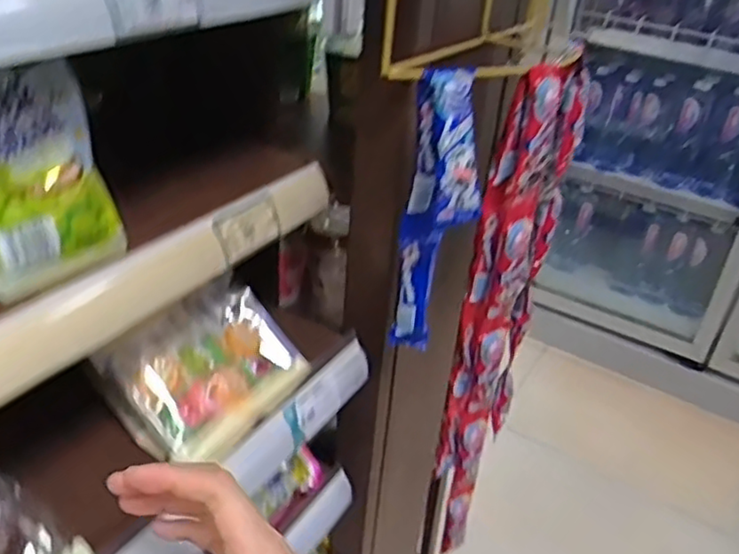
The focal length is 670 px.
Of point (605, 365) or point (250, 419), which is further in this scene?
point (605, 365)

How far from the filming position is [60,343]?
1.525 ft

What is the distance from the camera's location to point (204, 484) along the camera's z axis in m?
0.328

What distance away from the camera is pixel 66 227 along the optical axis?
0.402 meters

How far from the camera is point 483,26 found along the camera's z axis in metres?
0.593

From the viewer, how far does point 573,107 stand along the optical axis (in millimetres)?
624

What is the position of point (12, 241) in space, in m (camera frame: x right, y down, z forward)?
(-0.202, -0.020, 0.384)

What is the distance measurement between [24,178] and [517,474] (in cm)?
143.4

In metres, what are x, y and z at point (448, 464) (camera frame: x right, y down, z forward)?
(0.089, 0.212, 0.759)

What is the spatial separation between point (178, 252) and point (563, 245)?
1.676 metres

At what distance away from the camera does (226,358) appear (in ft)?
1.860

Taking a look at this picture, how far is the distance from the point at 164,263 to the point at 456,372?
341 millimetres

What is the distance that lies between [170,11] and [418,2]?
0.192 meters

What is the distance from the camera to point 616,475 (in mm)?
1737

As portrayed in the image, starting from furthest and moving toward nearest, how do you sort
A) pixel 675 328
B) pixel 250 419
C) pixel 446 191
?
pixel 675 328
pixel 250 419
pixel 446 191

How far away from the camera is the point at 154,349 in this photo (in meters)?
0.537

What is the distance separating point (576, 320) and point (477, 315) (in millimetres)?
1365

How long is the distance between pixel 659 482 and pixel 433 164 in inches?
62.48

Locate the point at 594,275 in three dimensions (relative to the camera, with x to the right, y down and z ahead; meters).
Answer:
(0.664, -0.004, 1.980)

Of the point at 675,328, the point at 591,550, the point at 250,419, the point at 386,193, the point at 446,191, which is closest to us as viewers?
the point at 446,191

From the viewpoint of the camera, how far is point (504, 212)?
0.591 m

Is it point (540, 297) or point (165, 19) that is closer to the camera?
point (165, 19)

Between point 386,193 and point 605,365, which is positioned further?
point 605,365
